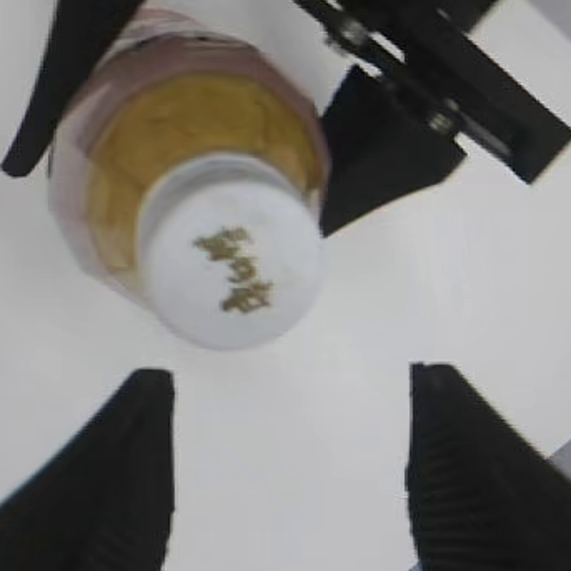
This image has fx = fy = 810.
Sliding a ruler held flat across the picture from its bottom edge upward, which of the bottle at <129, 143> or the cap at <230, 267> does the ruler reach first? The cap
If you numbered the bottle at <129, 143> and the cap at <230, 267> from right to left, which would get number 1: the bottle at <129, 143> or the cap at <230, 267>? The cap
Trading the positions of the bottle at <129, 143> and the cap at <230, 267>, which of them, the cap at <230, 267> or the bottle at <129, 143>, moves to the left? The cap
